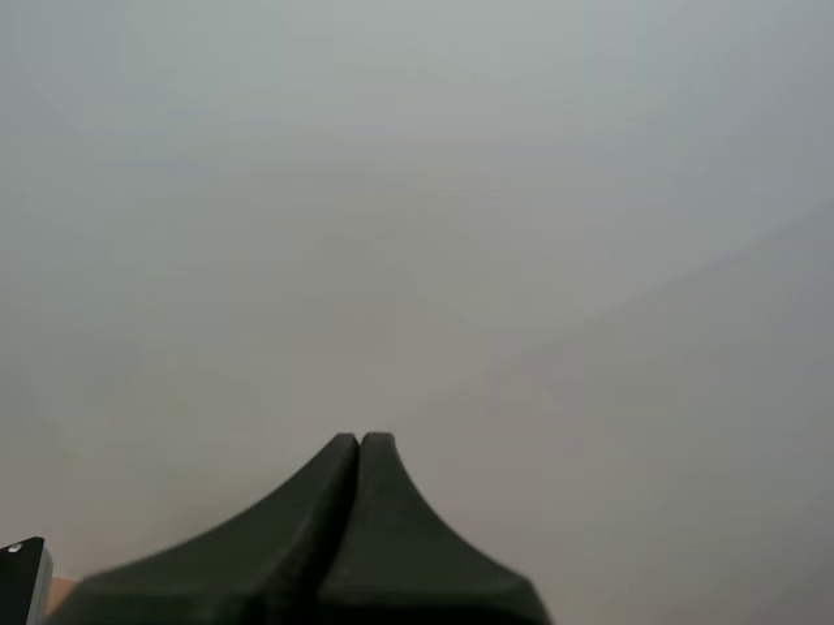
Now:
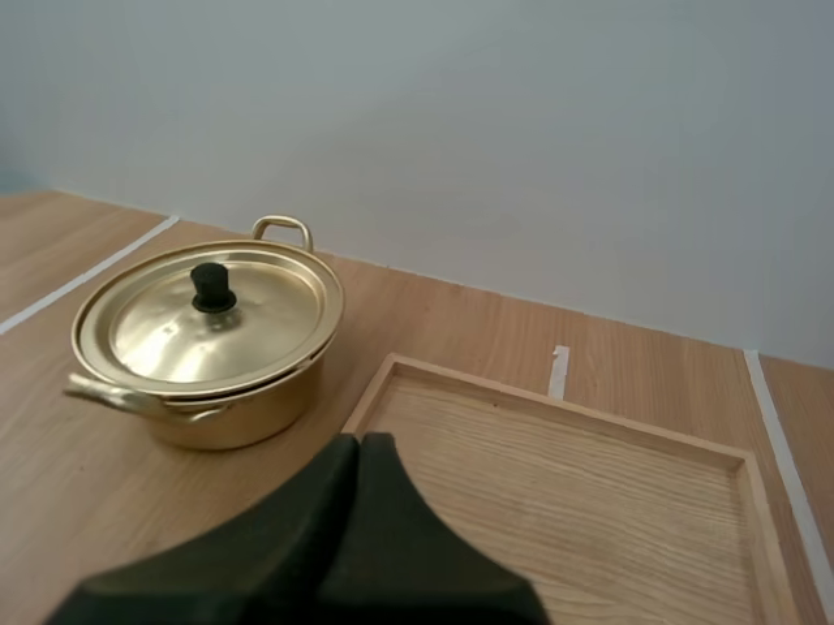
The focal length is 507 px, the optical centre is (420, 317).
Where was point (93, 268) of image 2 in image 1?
out of view
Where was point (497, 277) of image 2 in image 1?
out of view
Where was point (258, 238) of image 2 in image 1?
out of view
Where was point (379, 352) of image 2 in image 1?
out of view
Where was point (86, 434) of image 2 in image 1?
out of view
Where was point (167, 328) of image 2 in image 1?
out of view
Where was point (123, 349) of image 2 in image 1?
out of view
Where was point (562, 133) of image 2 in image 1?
hidden
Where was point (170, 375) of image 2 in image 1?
out of view
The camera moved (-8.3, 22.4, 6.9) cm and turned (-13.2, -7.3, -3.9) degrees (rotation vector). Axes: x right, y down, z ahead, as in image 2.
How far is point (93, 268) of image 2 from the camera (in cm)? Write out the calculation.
In image 1: out of view, so can't triangulate
Depth ≈ 49.5 cm
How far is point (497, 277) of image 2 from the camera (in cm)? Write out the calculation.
In image 1: out of view, so can't triangulate
Depth ≈ 49.3 cm
